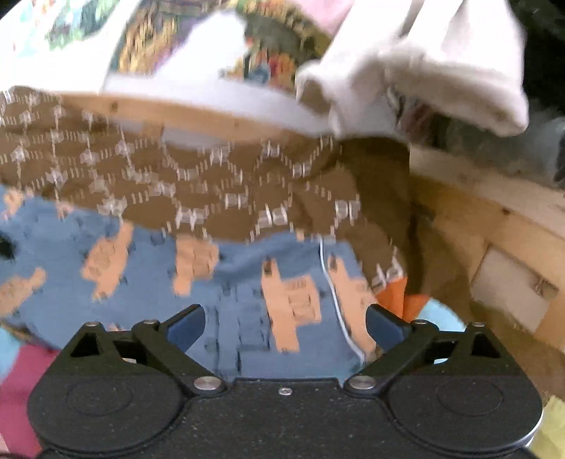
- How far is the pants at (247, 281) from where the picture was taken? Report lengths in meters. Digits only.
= 0.228
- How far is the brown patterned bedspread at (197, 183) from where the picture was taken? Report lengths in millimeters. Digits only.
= 375
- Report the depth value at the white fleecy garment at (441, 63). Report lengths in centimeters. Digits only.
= 16.3
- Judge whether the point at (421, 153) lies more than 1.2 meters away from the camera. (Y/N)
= N.
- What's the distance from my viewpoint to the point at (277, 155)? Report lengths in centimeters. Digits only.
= 42.7
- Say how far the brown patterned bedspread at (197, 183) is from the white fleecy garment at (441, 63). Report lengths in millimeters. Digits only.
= 353
